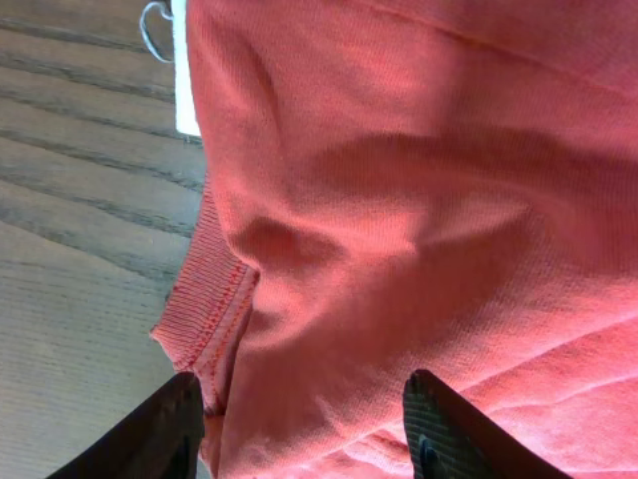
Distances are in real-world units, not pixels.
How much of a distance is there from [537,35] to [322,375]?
9.5 centimetres

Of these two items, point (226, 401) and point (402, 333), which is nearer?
point (402, 333)

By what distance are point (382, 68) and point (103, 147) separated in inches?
2.98

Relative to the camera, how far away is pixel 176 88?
4.09 inches

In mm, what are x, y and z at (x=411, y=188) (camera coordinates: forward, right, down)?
(102, 22, -12)

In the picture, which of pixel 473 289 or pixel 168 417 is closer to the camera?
pixel 168 417

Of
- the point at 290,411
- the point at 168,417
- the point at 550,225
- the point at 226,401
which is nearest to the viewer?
the point at 168,417

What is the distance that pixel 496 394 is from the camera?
0.119m

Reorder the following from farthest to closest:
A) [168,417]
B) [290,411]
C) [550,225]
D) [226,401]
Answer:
[226,401] → [290,411] → [550,225] → [168,417]

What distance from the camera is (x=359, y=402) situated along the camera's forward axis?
4.42 inches

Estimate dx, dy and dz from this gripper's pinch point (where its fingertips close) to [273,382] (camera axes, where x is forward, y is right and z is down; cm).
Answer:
(3.4, -0.9, 0.9)

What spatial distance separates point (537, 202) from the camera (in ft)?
0.319

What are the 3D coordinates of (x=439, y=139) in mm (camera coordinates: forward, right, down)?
(101, 28, -23)

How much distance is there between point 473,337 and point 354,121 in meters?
0.056

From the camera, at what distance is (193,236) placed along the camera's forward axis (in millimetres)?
126

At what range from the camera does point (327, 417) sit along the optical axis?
0.116m

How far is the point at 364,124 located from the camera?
10.1cm

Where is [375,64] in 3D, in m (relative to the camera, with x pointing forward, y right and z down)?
(0.093, 0.012, -0.038)

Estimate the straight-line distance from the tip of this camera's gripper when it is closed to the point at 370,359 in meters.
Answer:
0.025

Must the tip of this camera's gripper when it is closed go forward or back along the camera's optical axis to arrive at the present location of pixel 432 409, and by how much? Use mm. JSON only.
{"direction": "back", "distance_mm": 19}

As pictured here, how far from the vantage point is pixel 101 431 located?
0.186 m

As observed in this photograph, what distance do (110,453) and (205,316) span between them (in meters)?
0.076

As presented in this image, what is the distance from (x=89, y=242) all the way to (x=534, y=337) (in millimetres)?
126

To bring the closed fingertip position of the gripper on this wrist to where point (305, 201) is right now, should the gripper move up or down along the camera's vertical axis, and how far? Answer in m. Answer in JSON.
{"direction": "up", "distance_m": 0.043}

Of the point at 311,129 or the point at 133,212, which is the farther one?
the point at 133,212

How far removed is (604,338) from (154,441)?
11.0 centimetres

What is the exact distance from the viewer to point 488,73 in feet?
0.306
